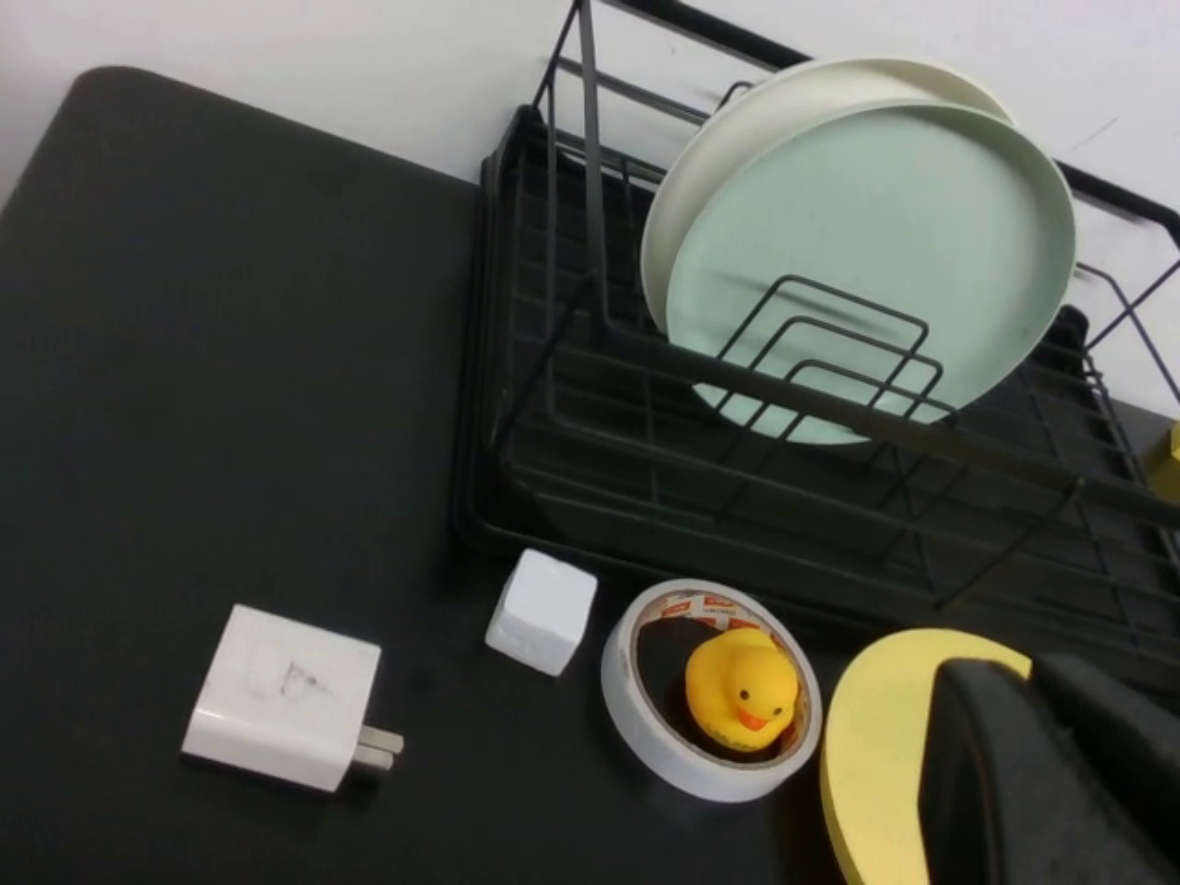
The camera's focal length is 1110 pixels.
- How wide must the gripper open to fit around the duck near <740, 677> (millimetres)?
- About 47mm, judging by the image.
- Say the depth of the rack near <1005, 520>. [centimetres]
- 61.2cm, roughly.
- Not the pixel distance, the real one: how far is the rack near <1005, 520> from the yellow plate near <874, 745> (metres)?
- Around 0.187m, point to point.
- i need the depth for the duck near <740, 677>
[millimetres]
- I'd estimate 445mm.
